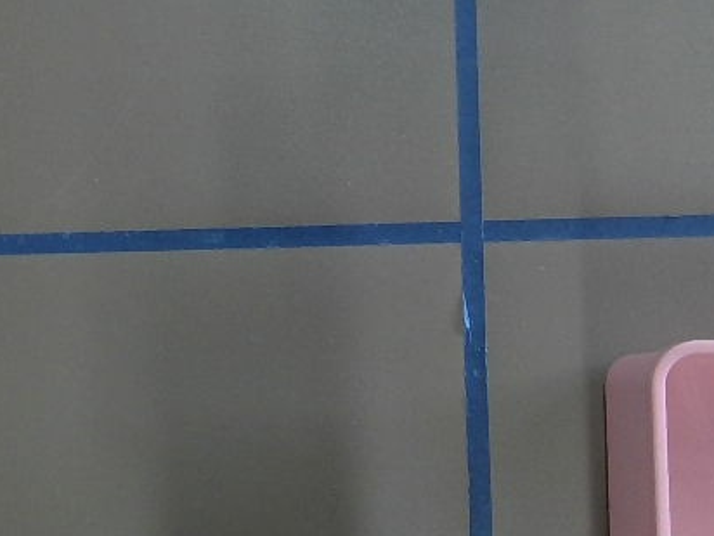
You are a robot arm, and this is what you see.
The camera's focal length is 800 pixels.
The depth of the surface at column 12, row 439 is 37.5 cm.
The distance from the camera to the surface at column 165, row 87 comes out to 38.1 cm.
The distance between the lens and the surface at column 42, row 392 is 37.6 cm.
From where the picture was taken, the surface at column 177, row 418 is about 37.1 cm away.
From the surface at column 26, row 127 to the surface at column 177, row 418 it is 15.8 cm.
